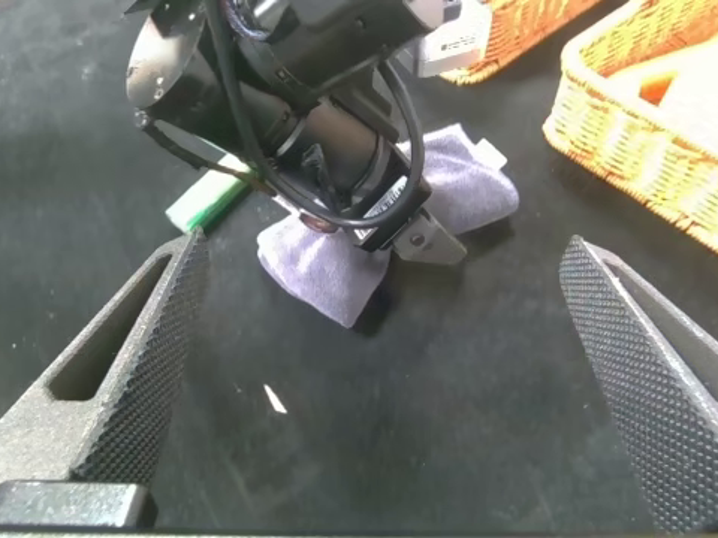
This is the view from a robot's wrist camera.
Please report the distance between the lens and the surface at x=503, y=508.
=> about 0.251 m
What is the distance between the camera and the surface at x=430, y=387?
=> about 0.290 m
Check: the surface at x=50, y=395 nearer than 0.05 m to camera?
=> no
the camera and the surface at x=83, y=299 less than 0.2 m apart?
=> no
From this vantage point, how far off is the surface at x=184, y=114?
=> about 0.201 m
